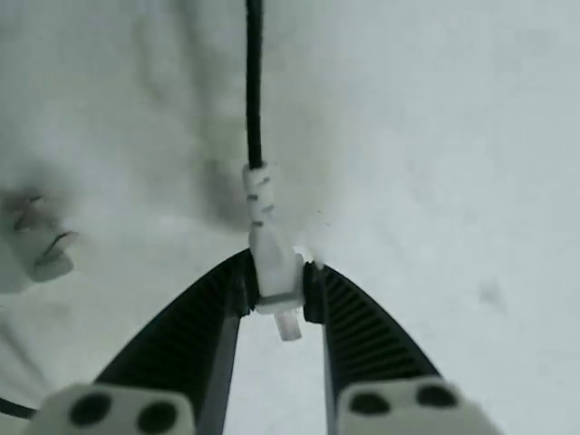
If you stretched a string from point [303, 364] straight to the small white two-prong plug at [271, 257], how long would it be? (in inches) 2.2 in.
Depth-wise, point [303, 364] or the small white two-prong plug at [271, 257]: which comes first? The small white two-prong plug at [271, 257].
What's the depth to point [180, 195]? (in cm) 12.7 cm.
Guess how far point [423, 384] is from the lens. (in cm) 7.7 cm.
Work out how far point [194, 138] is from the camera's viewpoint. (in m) 0.121 m.
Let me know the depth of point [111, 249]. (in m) 0.134 m.
